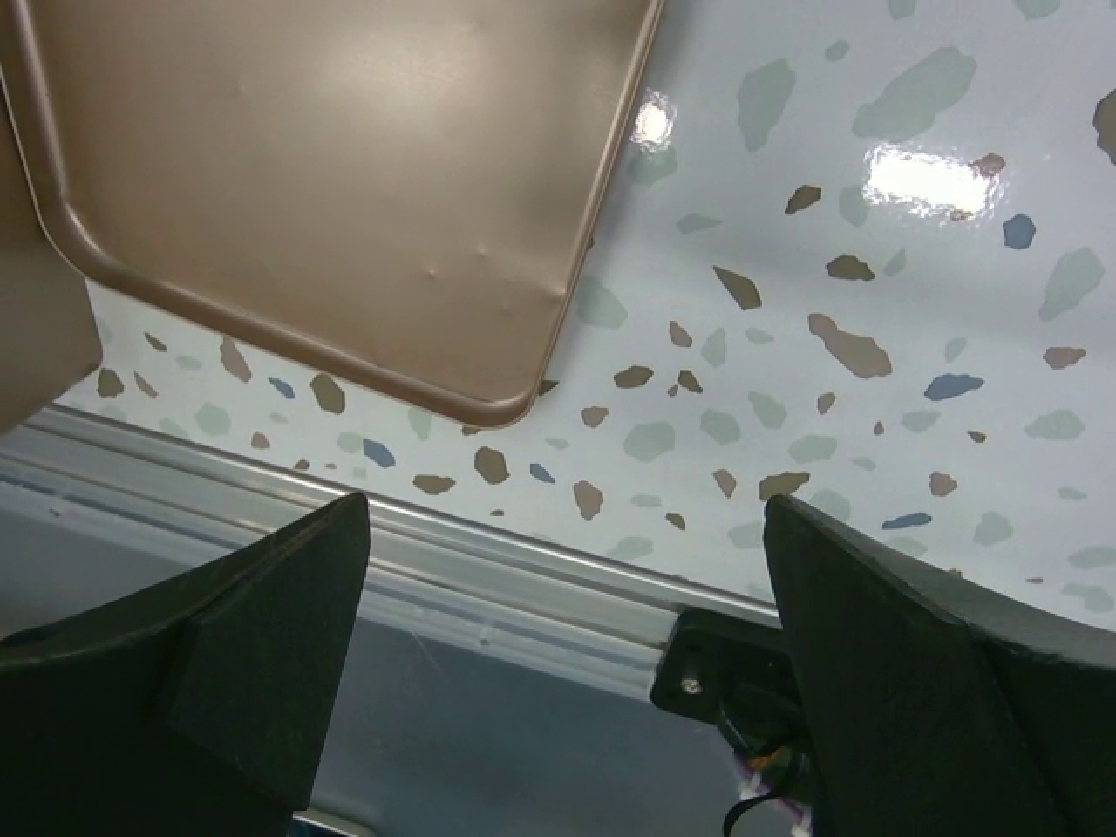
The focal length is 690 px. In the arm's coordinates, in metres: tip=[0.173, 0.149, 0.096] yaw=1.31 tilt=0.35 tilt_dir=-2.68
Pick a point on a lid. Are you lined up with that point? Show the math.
Lid: pixel (332, 190)
Going straight down, the gripper lands at: (635, 325)
Error right in the image ≈ -0.098 m
Error up in the image ≈ 0.038 m
Image right, in the arm's axes = (cos(yaw), sin(yaw)) = (cos(1.31), sin(1.31)) = (0.258, 0.966)
Image up, in the arm's axes = (-sin(yaw), cos(yaw)) = (-0.966, 0.258)
Move = error right × image right + error up × image up = -0.098 × (0.258, 0.966) + 0.038 × (-0.966, 0.258) = (-0.062, -0.085) m
Target = tip + move = (0.173, 0.149) + (-0.062, -0.085) = (0.111, 0.064) m
Length of the move = √((-0.062)² + (-0.085)²) = 0.105 m
Lined up (within 0.02 m)? 0.105 ≥ 0.02, so no
